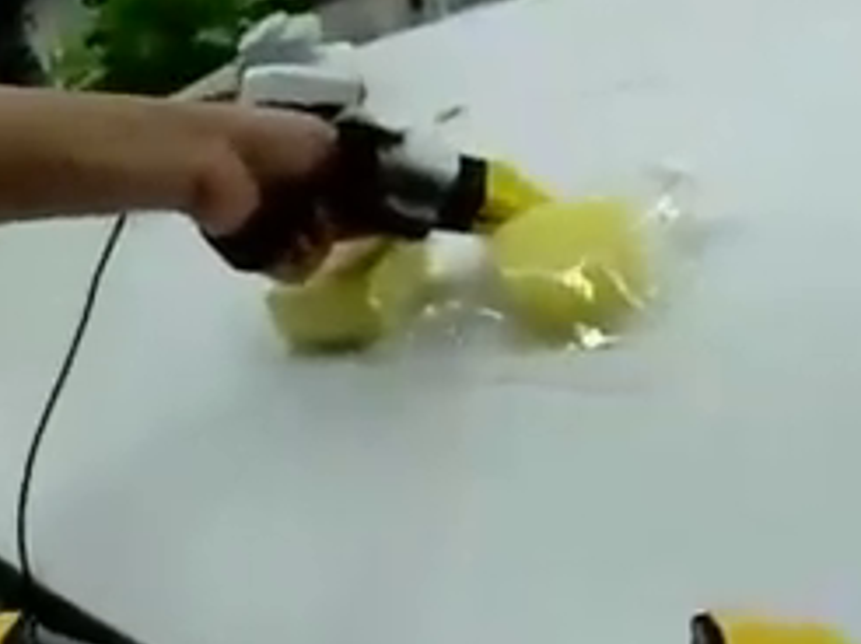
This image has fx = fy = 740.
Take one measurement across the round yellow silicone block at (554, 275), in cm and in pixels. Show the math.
Actual size ~ 7.5 cm
Endpoints: (503, 288), (649, 252)
Apparent size = sqrt((649 - 503)**2 + (288 - 252)**2) = 150 px
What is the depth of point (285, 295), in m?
0.455
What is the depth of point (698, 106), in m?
0.510
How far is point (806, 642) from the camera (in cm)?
8.8
